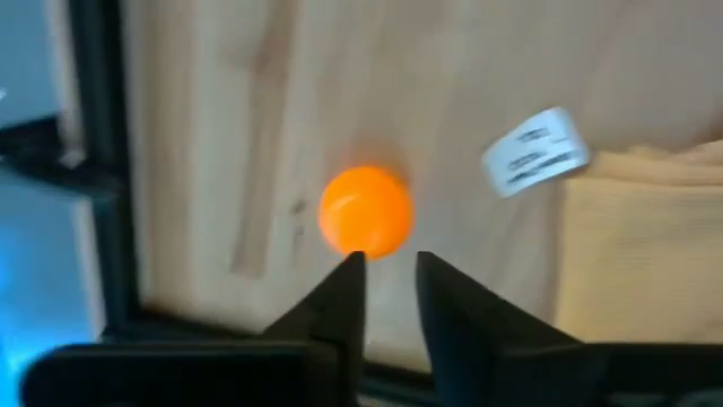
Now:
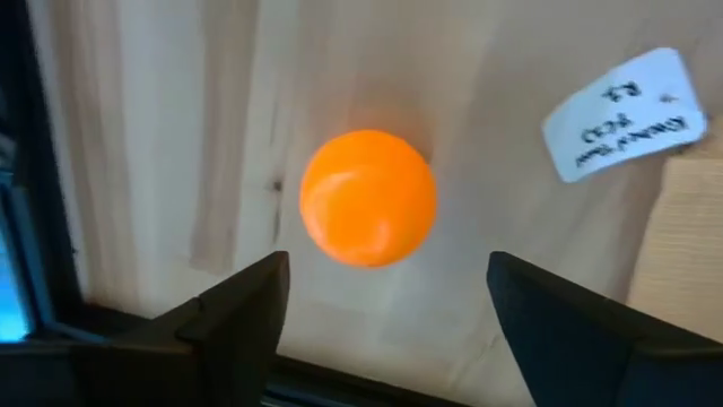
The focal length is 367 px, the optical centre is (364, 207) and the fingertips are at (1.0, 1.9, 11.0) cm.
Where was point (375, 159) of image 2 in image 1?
[370, 186]
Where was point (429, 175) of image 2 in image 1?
[406, 197]
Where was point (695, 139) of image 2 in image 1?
[576, 167]
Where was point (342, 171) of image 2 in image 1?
[348, 195]
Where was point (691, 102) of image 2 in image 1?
[573, 142]
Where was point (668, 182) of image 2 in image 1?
[569, 196]
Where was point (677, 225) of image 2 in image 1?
[578, 226]
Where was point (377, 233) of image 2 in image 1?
[372, 237]
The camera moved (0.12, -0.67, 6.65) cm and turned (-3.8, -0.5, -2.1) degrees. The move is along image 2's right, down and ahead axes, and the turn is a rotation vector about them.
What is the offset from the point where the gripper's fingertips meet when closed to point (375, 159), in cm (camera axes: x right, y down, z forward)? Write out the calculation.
In image 1: (370, 186)
Lens distortion: small
With the camera's turn undone = (370, 186) rotated by (3.8, 0.5, 2.1) degrees = (374, 162)
Parallax in y = 162 − 159 = 3 px, too small to triangulate
Depth by eye ≈ 12.4 cm
Right of the camera = (x − centre x) × depth ÷ focal length = (375 − 364) × 12.4 ÷ 367 = 0.4 cm
Down from the camera = (y − centre y) × depth ÷ focal length = (159 − 207) × 12.4 ÷ 367 = -1.6 cm
Offset = (right, down, depth) − fingertips = (0.4, -1.6, 12.4) − (1.0, 1.9, 11.0) = (-0.6, -3.5, 1.4) cm
Between the fingers? no
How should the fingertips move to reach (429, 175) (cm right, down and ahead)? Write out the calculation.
In image 1: (406, 197)
Lens distortion: small
With the camera's turn undone = (406, 197) rotated by (3.8, 0.5, 2.1) degrees = (410, 174)
Parallax in x = 410 − 429 = -19 px
Pixels from centre = 410 − 364 = 46 px
Depth = (focal length × move right − pixels from centre × move ahead) ÷ parallax = (367 × 0.12 − 46 × 6.65) ÷ (-19) = (44.04 − 305.9) ÷ (-19) = -261.86 ÷ (-19) = 13.8 cm
Right of the camera = (x − centre x) × depth ÷ focal length = (429 − 364) × 13.8 ÷ 367 = 2.4 cm
Down from the camera = (y − centre y) × depth ÷ focal length = (175 − 207) × 13.8 ÷ 367 = -1.2 cm
Offset = (right, down, depth) − fingertips = (2.4, -1.2, 13.8) − (1.0, 1.9, 11.0) = (1.4, -3.1, 2.8) cm
Between the fingers? no
